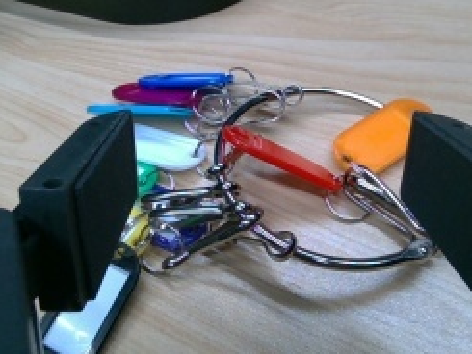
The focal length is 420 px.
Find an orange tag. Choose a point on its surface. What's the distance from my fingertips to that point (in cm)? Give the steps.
Where the fingertips would meet: pixel (269, 147), depth ≈ 11.2 cm
Orange tag: pixel (370, 145), depth ≈ 16.0 cm
Ahead = object depth - fingertip depth = 16.0 - 11.2 = 4.8 cm
Right of the fingertips ≈ 4.3 cm
Down from the fingertips ≈ 0.2 cm
Distance = √(ahead² + right² + down²) = √(4.8² + 4.3² + 0.2²) = 6.4 cm
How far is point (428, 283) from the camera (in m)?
0.13
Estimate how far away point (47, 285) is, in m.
0.07
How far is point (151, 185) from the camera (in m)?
0.16
